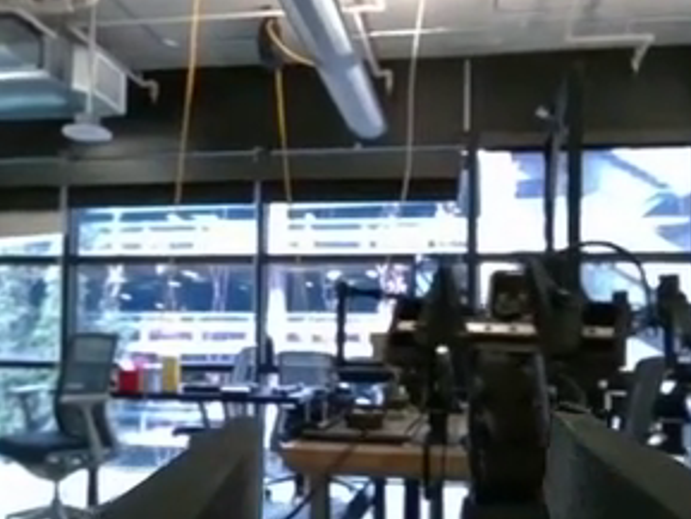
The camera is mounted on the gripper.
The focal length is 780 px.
Prompt: What's the depth of pixel 22,218 in this frame (feet)? Just the number.
Response: 17.4

Prompt: What depth does the camera see pixel 82,106 at (feet)? Just the number.
Response: 16.6

Prompt: the depth at pixel 288,304 (feet)? Just the number.
Response: 16.5

Prompt: Does pixel 3,321 or pixel 218,400 sit farther from the camera?
Response: pixel 3,321

Prompt: how far away is pixel 132,187 from the camera in this shot
(Unit: feet) Just the number.
Response: 17.4

Prompt: please estimate depth for pixel 591,199
(Unit: feet) Just the number.
Response: 16.4

